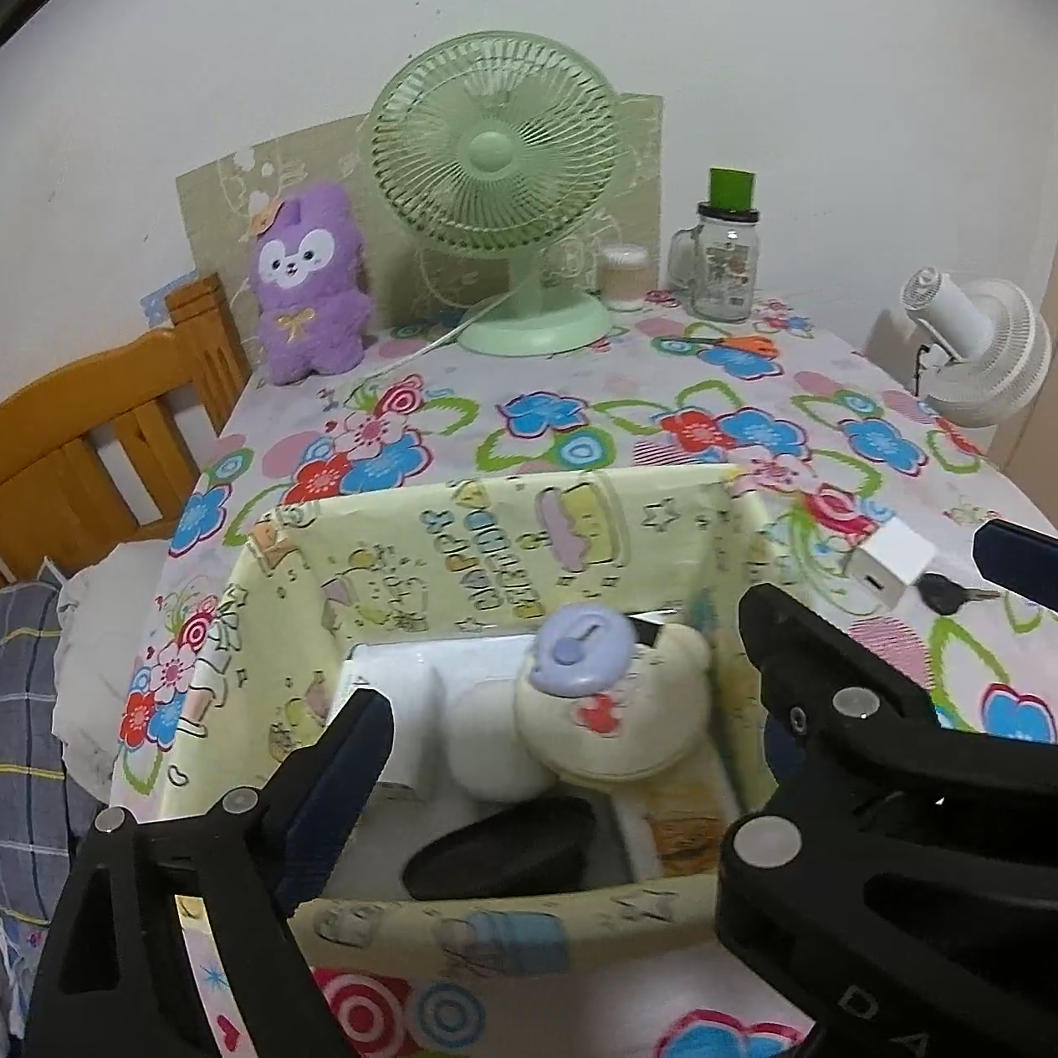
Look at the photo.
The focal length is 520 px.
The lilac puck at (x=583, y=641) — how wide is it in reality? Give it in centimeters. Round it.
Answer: I'd put it at 4 cm.
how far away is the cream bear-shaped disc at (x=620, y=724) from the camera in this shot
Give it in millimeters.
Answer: The camera is 178 mm from the cream bear-shaped disc at (x=620, y=724).
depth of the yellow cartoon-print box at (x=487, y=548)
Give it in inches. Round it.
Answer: Looks like 8 in.
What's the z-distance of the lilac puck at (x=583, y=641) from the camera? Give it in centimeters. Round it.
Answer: Looks like 19 cm.
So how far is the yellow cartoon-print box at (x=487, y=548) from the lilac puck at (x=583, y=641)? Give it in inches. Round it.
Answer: That's roughly 2 in.
